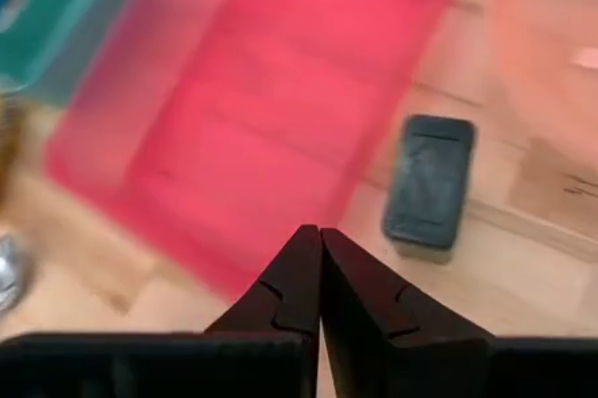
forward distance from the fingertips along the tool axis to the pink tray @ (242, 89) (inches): 9.1
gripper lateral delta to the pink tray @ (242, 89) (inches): 1.6 left
